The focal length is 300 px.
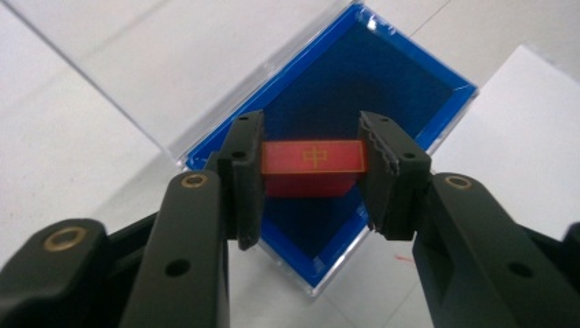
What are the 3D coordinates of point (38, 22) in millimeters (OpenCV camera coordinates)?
(-151, -85, 177)

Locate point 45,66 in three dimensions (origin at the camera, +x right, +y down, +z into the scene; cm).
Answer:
(-14.0, -5.6, 16.9)

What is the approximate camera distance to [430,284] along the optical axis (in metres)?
0.075

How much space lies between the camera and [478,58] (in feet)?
0.594

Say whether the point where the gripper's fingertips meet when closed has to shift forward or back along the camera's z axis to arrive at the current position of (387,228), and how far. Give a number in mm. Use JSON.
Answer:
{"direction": "back", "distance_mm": 18}

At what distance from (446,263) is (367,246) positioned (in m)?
0.075

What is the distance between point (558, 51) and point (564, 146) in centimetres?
6.6

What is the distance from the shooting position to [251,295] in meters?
0.137

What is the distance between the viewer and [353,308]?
13.7 cm

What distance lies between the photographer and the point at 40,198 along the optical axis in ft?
0.480

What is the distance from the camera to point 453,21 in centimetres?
18.9

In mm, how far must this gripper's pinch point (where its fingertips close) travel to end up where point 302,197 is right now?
33

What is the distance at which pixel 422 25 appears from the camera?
0.613ft

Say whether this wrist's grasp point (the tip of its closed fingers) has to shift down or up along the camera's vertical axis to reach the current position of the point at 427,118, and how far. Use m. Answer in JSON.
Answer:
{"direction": "up", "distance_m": 0.019}

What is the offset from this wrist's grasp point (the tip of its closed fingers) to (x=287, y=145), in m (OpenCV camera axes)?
(-0.005, -0.002, -0.003)

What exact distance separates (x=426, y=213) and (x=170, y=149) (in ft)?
0.419

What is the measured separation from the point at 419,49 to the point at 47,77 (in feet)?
0.684

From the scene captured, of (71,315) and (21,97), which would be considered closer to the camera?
(71,315)

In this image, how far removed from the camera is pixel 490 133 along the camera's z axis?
16.6 cm

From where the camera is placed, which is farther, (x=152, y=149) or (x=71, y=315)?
(x=152, y=149)

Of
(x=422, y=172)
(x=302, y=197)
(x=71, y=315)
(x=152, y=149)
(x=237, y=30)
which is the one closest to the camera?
(x=71, y=315)

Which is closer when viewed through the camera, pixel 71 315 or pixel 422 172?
pixel 71 315

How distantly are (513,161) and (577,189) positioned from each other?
3.5 cm

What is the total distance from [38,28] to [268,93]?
148 millimetres

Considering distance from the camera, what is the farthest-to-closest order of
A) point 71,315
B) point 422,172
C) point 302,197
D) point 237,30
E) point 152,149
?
1. point 237,30
2. point 152,149
3. point 302,197
4. point 422,172
5. point 71,315

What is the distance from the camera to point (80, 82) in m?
0.167

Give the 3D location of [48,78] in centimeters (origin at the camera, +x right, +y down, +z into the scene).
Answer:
(-13.7, -4.9, 16.6)
